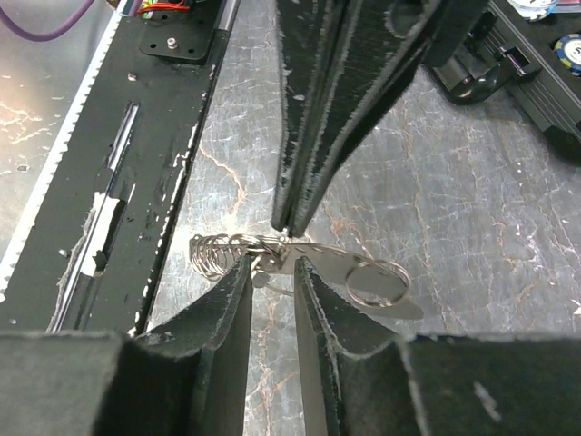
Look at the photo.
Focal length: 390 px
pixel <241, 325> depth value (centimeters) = 10.1
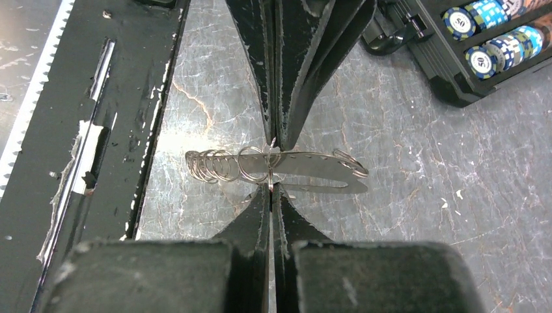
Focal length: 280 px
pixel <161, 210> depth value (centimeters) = 27.6
